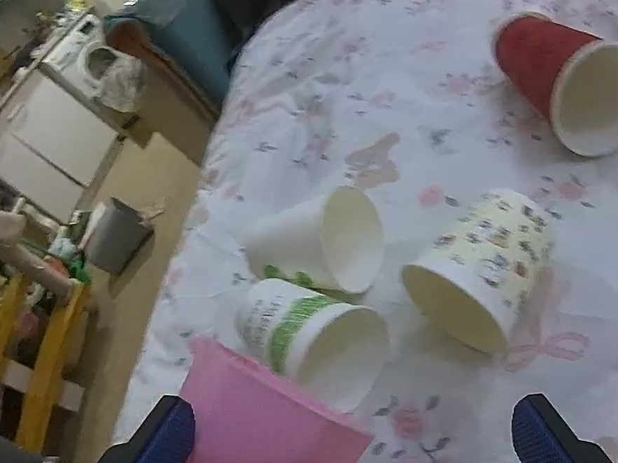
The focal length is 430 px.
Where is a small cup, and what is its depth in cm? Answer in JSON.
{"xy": [325, 358], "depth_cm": 24.7}
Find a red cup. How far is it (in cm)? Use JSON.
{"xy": [585, 84], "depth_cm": 22.6}
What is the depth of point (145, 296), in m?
1.36
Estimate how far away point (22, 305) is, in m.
1.70
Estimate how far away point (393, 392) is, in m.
0.26
